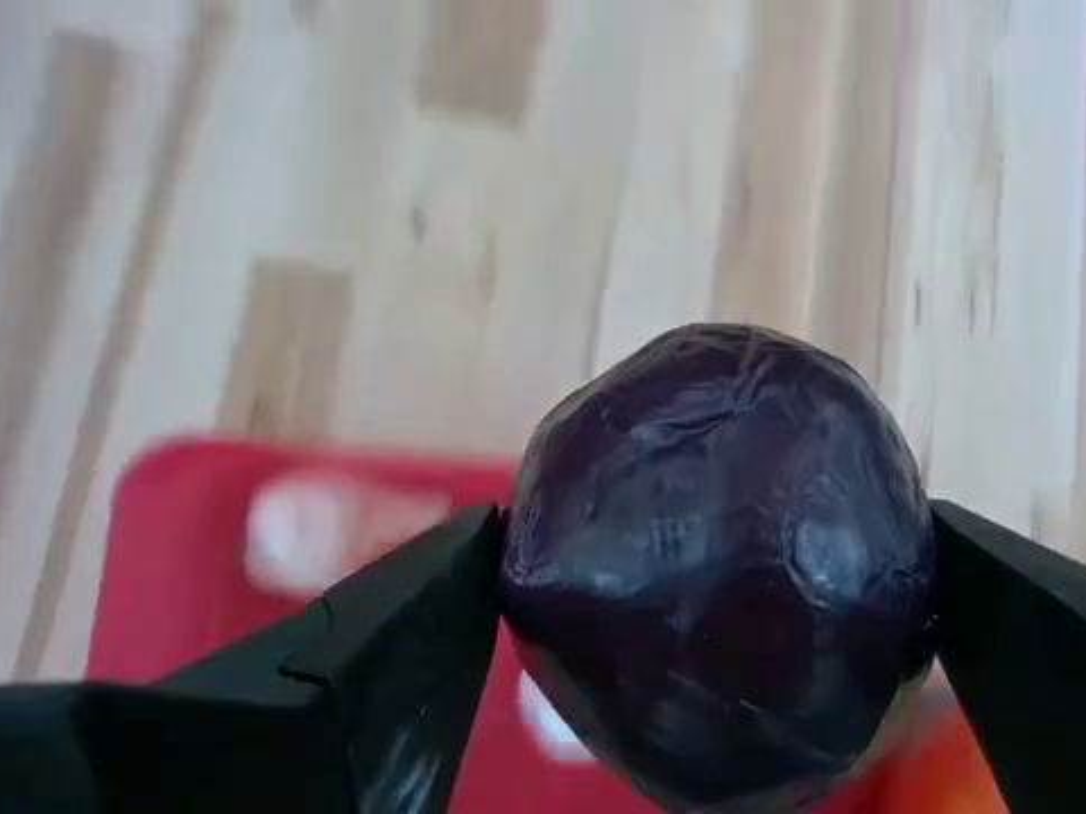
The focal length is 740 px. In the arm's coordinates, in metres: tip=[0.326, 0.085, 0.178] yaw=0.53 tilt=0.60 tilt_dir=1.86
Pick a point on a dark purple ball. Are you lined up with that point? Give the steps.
Dark purple ball: pixel (716, 561)
Where the gripper would land if it went straight down: (711, 539)
Gap right in the picture: about -0.006 m
Gap up in the picture: about -0.004 m
Picture right, in the arm's axes = (cos(yaw), sin(yaw)) = (cos(0.53), sin(0.53)) = (0.863, 0.506)
Picture up, in the arm's axes = (-sin(yaw), cos(yaw)) = (-0.506, 0.863)
Move = gap right * picture right + gap up * picture up = -0.006 * (0.863, 0.506) + (-0.004) * (-0.506, 0.863) = (-0.003, -0.006) m
New position = tip + move = (0.326, 0.085) + (-0.003, -0.006) = (0.323, 0.079) m
Length of the move = sqrt((-0.003)^2 + (-0.006)^2) = 0.007 m
Lined up (within 0.02 m)? 0.007 < 0.02, so yes
